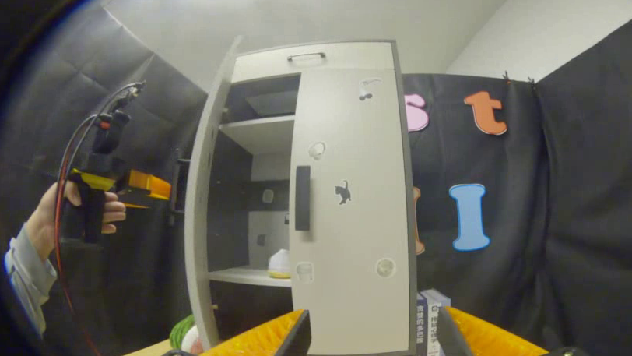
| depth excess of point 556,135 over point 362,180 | 21.7cm |
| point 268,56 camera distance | 76.3cm |
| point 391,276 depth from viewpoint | 46.7cm |
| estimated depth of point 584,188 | 56.5cm |
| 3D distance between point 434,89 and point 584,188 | 91.1cm |
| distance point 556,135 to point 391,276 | 111.3cm |
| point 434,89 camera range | 110.7cm |
